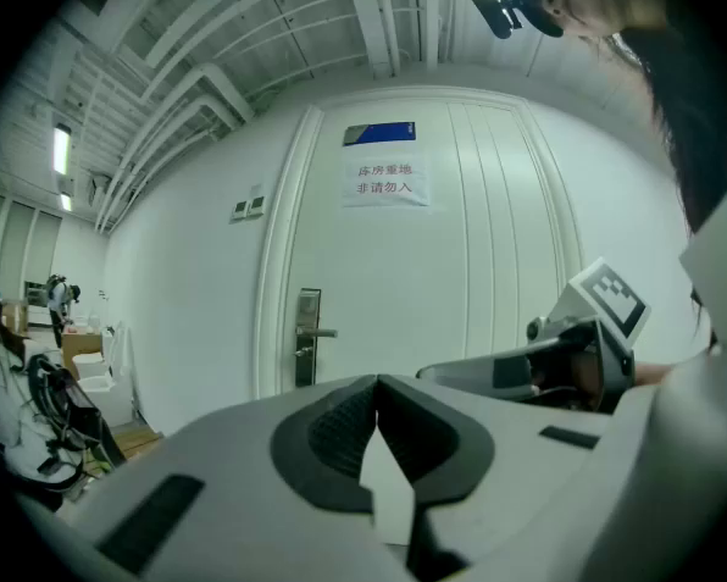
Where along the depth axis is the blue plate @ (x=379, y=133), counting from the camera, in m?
About 0.604 meters.
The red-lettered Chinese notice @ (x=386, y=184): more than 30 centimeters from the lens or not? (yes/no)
yes
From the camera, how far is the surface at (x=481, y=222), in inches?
I'd say 18.8 inches.
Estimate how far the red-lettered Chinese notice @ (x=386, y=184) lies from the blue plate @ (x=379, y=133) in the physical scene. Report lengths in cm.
roughly 27.9 centimeters
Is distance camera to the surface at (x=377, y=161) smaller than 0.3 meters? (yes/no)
no
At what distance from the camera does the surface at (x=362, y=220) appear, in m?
The depth is 0.573 meters.
